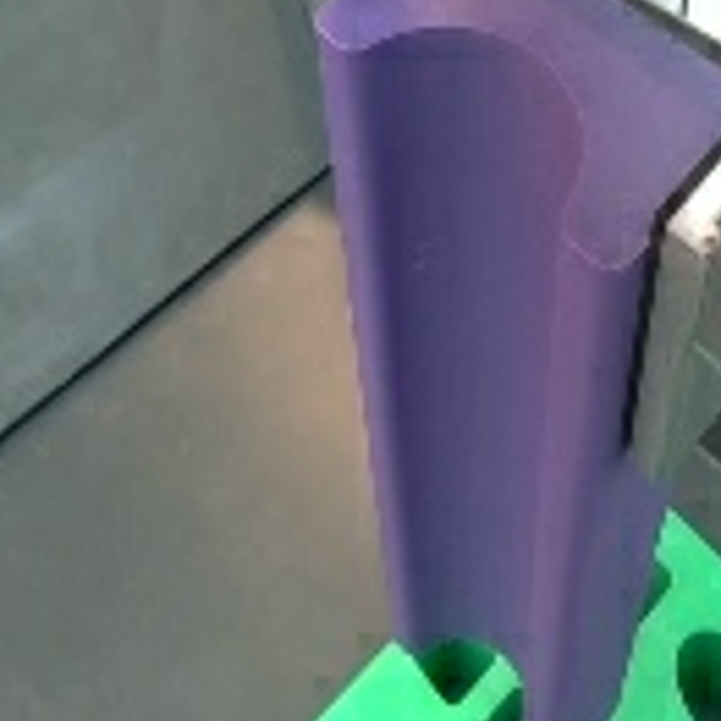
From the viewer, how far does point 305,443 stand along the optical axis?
487 mm

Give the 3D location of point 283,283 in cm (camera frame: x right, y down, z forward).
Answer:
(-4.7, -3.5, 55.8)

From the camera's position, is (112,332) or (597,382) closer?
(597,382)

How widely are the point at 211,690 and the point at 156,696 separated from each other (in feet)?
0.087

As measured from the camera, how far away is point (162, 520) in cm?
47.1

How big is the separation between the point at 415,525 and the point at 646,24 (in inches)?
3.93

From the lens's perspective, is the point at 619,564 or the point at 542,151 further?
the point at 619,564

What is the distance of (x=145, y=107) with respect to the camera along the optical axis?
0.563m

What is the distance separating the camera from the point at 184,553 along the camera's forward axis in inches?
18.03

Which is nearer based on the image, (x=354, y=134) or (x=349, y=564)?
(x=354, y=134)

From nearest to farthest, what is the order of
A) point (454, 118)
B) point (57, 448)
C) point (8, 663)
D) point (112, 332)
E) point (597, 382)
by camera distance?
point (597, 382) < point (454, 118) < point (8, 663) < point (57, 448) < point (112, 332)

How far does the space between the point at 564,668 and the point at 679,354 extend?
69 millimetres

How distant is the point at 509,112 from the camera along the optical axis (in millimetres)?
131

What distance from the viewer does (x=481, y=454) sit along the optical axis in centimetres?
17.7

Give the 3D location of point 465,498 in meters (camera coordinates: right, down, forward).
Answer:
(0.023, 0.023, 0.187)

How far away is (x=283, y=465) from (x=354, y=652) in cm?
9.9

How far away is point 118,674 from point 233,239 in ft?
0.773

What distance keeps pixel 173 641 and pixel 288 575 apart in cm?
6.1

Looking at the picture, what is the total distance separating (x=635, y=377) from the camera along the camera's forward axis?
4.58 inches

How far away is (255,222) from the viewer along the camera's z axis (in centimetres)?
59.0

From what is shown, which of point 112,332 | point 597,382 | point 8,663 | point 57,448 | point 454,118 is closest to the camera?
point 597,382

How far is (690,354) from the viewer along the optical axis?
10.7 cm

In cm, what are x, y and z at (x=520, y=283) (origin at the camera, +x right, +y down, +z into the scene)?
(2.7, -1.0, 14.6)
